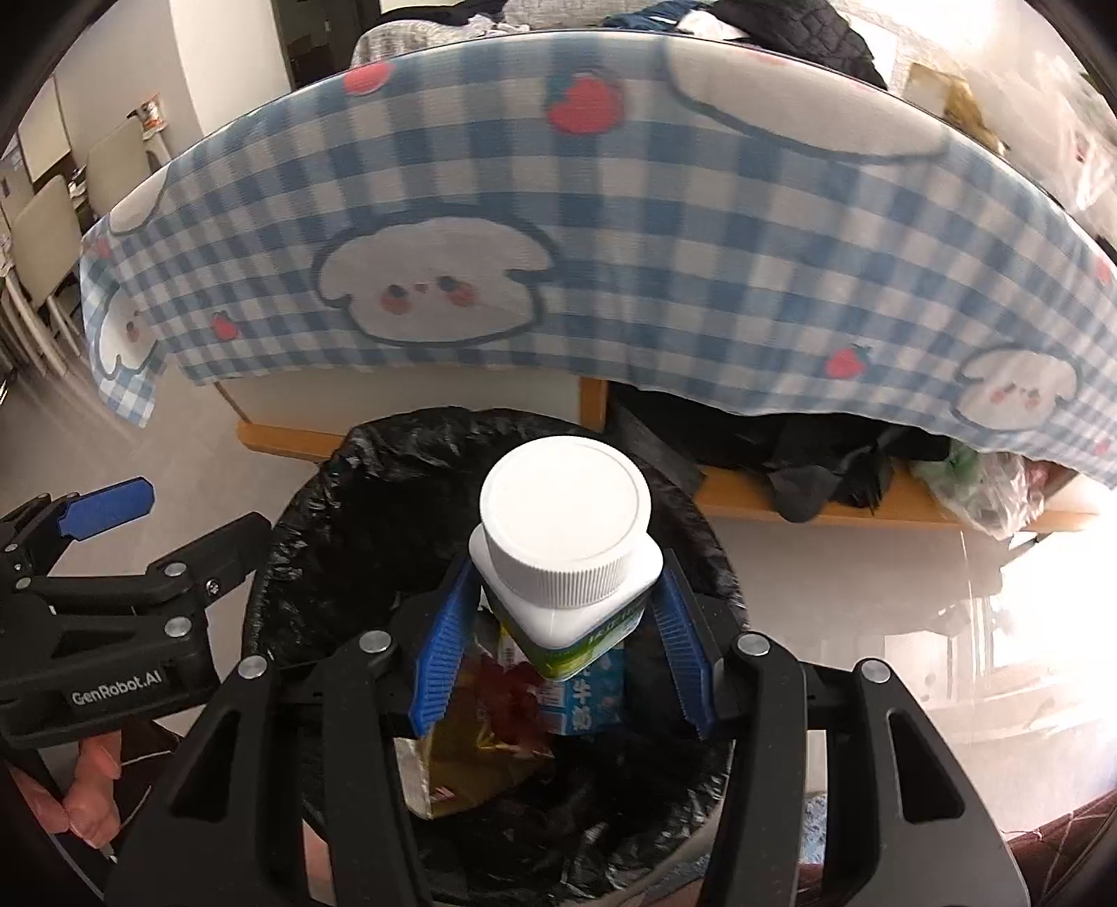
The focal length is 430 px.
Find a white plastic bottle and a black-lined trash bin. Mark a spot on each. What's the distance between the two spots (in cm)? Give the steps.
White plastic bottle: pixel (565, 544), depth ≈ 8.5 cm
Black-lined trash bin: pixel (314, 530), depth ≈ 22.9 cm
Offset in the image plane ≈ 15.9 cm
Depth offset = 22.9 - 8.5 = 14.4 cm
Distance = √(offset in the image plane² + depth offset²) = √(15.9² + 14.4²) = 21.5 cm
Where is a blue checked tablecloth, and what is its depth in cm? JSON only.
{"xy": [698, 230], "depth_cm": 13.3}
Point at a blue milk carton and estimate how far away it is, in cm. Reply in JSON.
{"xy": [593, 698], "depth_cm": 30.5}
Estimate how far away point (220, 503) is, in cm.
53.0
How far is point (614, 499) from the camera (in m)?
0.091
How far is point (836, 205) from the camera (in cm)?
10.9
